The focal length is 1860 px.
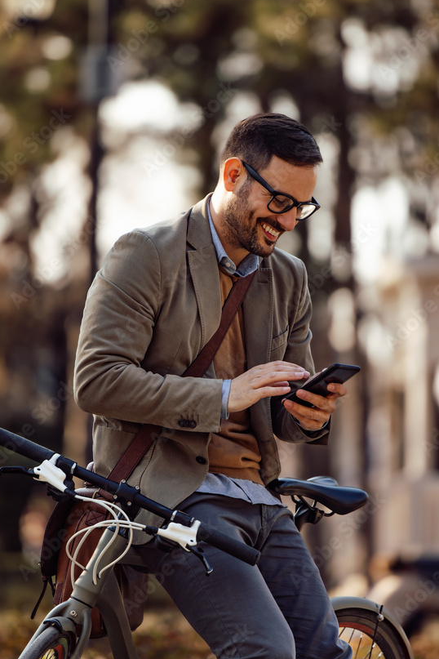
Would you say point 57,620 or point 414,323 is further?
point 414,323

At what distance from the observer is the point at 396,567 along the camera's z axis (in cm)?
2480

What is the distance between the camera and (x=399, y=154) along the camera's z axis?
30.7 metres

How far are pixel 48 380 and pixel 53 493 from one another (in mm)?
34252

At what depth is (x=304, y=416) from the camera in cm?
564

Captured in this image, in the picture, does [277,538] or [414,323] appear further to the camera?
[414,323]

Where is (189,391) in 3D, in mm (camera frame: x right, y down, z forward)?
(-85, 176, 5288)

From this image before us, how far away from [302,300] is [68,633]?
1735 mm

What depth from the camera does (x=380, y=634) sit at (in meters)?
6.65

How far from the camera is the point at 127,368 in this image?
17.2 feet

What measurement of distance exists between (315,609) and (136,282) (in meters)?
1.16

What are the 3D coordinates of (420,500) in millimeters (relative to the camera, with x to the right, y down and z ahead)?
(2749, 2342, 25419)

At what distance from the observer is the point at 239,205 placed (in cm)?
568

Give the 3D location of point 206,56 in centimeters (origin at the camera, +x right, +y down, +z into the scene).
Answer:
(-20, -408, 2776)

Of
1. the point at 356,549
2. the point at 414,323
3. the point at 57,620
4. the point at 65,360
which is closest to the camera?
the point at 57,620

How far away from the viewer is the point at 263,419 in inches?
231

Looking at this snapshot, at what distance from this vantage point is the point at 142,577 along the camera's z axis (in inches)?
226

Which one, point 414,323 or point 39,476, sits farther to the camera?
point 414,323

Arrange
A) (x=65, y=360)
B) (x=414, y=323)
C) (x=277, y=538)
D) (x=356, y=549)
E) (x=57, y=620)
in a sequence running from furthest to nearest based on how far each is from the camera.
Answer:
(x=356, y=549) → (x=65, y=360) → (x=414, y=323) → (x=277, y=538) → (x=57, y=620)

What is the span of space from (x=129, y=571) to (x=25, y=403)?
37690mm

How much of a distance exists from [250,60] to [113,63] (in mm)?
11843

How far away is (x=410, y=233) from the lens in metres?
39.4

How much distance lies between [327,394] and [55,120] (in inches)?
873
